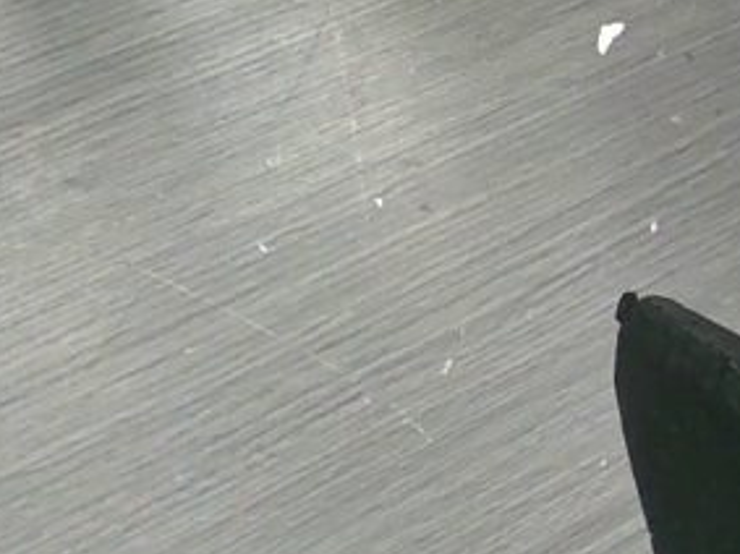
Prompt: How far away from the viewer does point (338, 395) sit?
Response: Approx. 31.9 centimetres

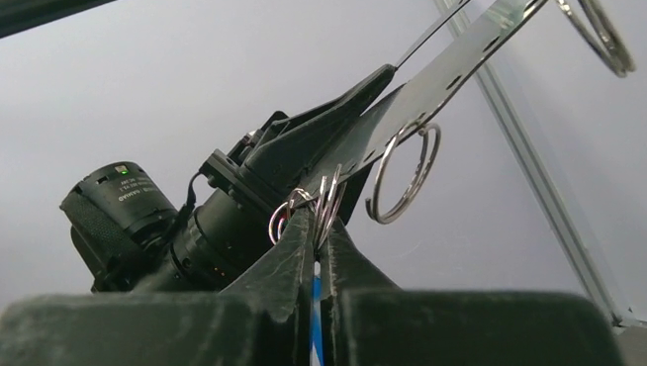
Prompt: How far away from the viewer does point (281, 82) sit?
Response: Approx. 77.9 centimetres

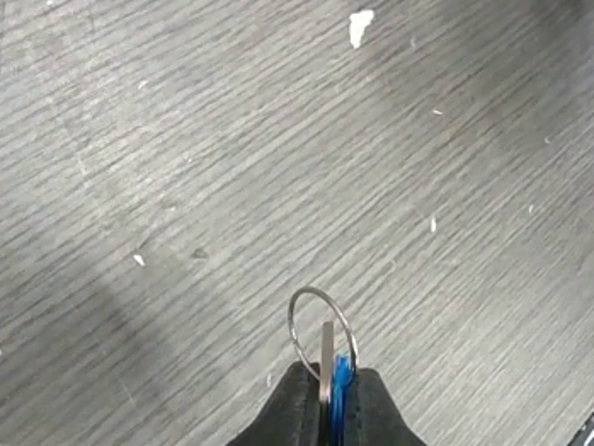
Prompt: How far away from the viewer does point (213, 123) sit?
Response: Approx. 17.0 centimetres

